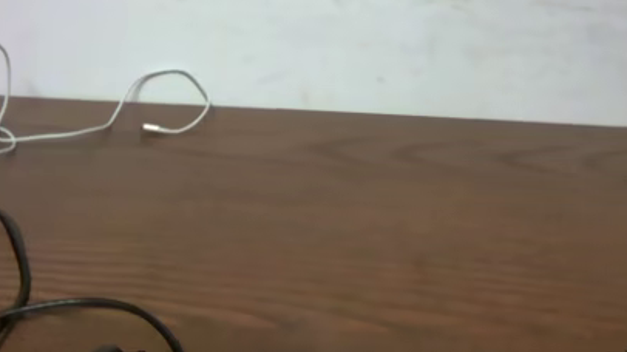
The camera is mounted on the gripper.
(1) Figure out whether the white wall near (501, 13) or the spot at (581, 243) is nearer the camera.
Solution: the spot at (581, 243)
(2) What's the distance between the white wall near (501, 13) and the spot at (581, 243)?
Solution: roughly 28.1 centimetres
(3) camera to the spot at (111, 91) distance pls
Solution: roughly 64.4 centimetres
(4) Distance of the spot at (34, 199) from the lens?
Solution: roughly 45.7 centimetres
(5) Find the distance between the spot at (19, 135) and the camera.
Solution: roughly 56.5 centimetres
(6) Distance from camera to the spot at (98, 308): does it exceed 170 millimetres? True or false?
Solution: true
